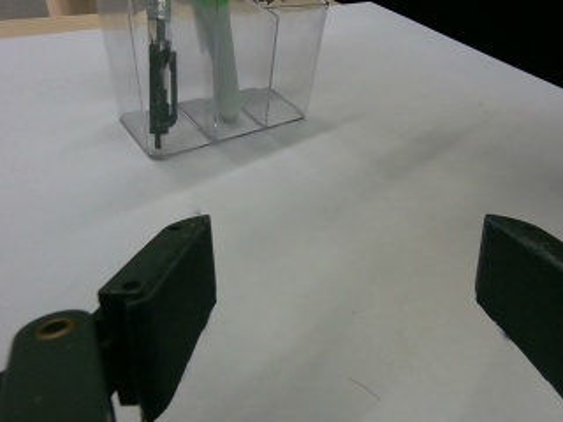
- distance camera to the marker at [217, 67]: 23 cm
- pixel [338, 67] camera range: 39 cm
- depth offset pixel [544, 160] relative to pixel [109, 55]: 7 cm
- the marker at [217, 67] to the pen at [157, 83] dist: 4 cm
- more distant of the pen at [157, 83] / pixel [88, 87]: Pixel [88, 87]
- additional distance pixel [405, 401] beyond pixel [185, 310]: 7 cm
